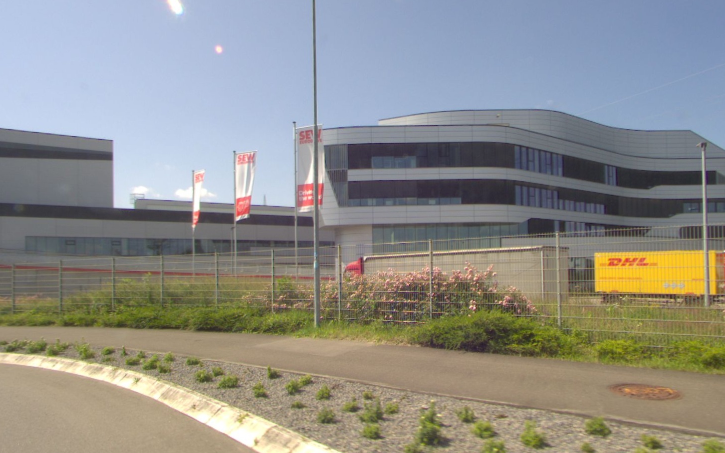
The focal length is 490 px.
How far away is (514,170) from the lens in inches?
2237

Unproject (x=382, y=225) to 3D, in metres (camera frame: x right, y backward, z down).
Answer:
(2.35, -57.69, -0.08)

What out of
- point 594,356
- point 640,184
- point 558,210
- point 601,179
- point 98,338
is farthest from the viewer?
point 640,184

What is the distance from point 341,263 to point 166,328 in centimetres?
569

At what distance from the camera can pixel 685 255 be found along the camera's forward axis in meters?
33.3

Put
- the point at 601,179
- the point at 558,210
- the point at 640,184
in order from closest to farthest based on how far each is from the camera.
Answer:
the point at 558,210, the point at 601,179, the point at 640,184

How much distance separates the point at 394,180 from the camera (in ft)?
182

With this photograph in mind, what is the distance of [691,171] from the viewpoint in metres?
74.1

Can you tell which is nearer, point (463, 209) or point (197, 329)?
point (197, 329)

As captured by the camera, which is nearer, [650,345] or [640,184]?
[650,345]

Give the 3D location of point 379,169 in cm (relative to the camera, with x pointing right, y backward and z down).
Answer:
(190, -5550, -609)

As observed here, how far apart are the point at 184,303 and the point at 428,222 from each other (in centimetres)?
4234

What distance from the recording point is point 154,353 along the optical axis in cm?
826

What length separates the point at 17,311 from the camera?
1746 centimetres

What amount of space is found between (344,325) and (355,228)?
46735 mm

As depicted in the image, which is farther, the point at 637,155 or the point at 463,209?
the point at 637,155

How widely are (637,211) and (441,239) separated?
2876 inches

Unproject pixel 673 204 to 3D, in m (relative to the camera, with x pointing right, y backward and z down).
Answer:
(46.74, -73.78, -3.18)

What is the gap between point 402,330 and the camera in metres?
10.2

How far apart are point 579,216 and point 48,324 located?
2419 inches

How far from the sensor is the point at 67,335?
500 inches

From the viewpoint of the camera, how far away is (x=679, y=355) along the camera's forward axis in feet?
24.4

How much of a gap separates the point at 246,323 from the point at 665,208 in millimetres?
78166
